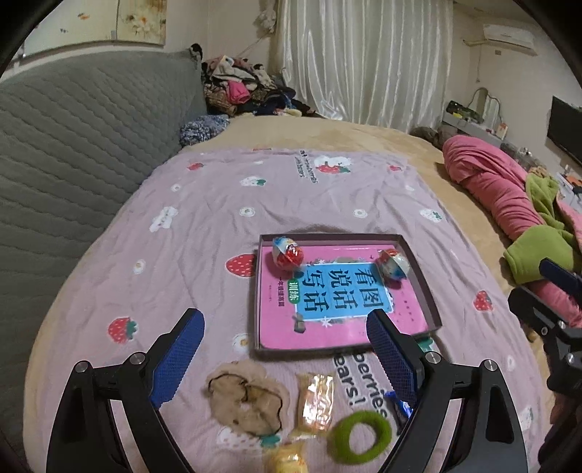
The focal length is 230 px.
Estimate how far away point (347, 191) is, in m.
0.599
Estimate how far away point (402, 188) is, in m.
0.639
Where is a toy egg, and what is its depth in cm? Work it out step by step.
Location: (287, 253)
Endpoints: (288, 238), (288, 270)
Span in pixels = 270 - 238 = 32 px
Actual span ≈ 5.7 cm
Distance = focal length × actual span / span in pixels = 230 × 5.7 / 32 = 41.0 cm
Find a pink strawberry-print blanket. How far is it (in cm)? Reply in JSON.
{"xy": [178, 247], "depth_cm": 43.4}
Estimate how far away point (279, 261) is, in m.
0.386
